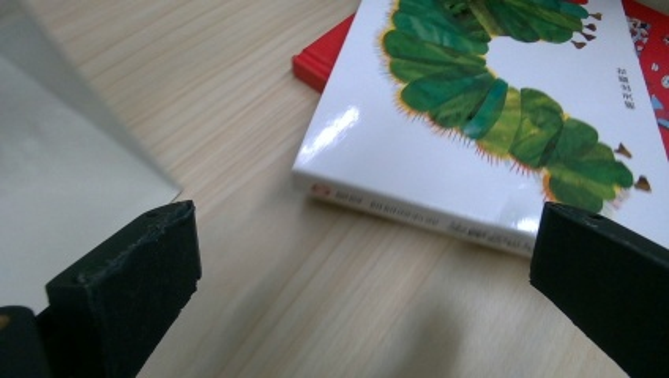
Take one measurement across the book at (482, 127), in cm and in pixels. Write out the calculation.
True size: about 13.3 cm
Endpoints: (310, 127), (655, 127)
Size in pixels = 655 - 310 = 345 px
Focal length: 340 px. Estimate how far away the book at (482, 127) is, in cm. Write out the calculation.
Distance from the camera = focal length * true size / size in pixels = 340 * 13.3 / 345 = 13.1 cm
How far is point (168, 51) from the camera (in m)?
0.17
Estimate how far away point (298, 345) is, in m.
0.11
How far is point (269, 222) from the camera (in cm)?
12.9
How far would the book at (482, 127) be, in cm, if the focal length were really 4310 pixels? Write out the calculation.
Distance from the camera = focal length * true size / size in pixels = 4310 * 13.3 / 345 = 166.2 cm
